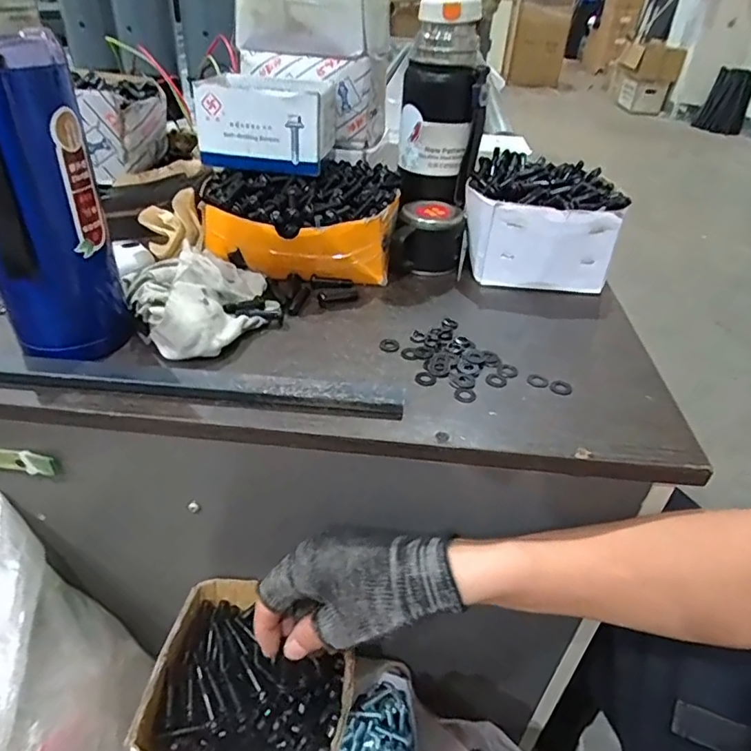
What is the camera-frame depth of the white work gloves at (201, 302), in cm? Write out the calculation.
Edges: (122, 285), (267, 285)
True size across the line of sight ≈ 11.9 cm
Apparent size = 267 − 122 = 145 px
Focal length ≈ 540 px
Depth = focal length × true size ÷ apparent size = 540 × 11.9 ÷ 145 = 44.3 cm
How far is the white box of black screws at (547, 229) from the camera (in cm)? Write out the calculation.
Edges: (465, 205), (630, 205)
True size across the line of sight ≈ 16.8 cm
Apparent size = 630 − 465 = 165 px
Depth = focal length × true size ÷ apparent size = 540 × 16.8 ÷ 165 = 55.0 cm
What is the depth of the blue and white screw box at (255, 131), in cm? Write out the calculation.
Edges: (194, 116), (335, 131)
True size across the line of sight ≈ 13.5 cm
Apparent size = √((335 − 194)² + (131 − 116)²) = 142 px
Depth = focal length × true size ÷ apparent size = 540 × 13.5 ÷ 142 = 51.3 cm
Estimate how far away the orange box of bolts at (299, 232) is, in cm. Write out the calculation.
Edges: (199, 198), (397, 213)
True size across the line of sight ≈ 19.5 cm
Apparent size = √((397 − 199)² + (213 − 198)²) = 199 px
Depth = focal length × true size ÷ apparent size = 540 × 19.5 ÷ 199 = 52.9 cm
